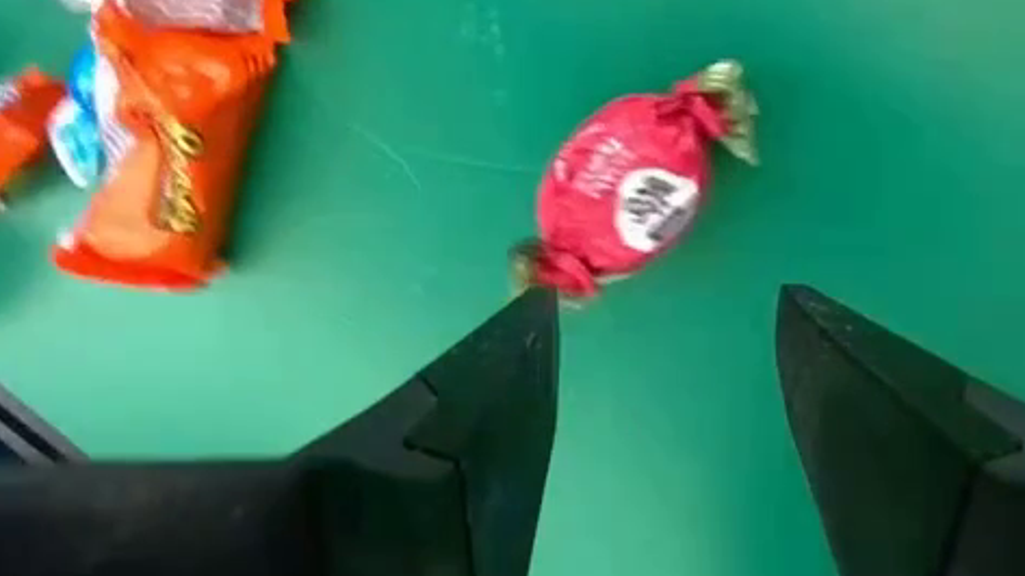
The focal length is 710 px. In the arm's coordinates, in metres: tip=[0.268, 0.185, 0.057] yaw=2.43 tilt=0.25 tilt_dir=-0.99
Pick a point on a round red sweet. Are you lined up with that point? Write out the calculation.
Round red sweet: at (633, 185)
Spot straight below the gripper: (713, 212)
Error right in the picture ≈ -0.015 m
Error up in the picture ≈ 0.011 m
Picture right, in the arm's axes = (cos(yaw), sin(yaw)) = (cos(2.43), sin(2.43)) = (-0.757, 0.653)
Picture up, in the arm's axes = (-sin(yaw), cos(yaw)) = (-0.653, -0.757)
Move = error right * picture right + error up * picture up = -0.015 * (-0.757, 0.653) + 0.011 * (-0.653, -0.757) = (0.004, -0.018) m
Goal = tip + move = (0.268, 0.185) + (0.004, -0.018) = (0.272, 0.167) m
Length of the move = sqrt(0.004^2 + (-0.018)^2) = 0.018 m
Lined up (within 0.02 m)? 0.018 < 0.02, so yes
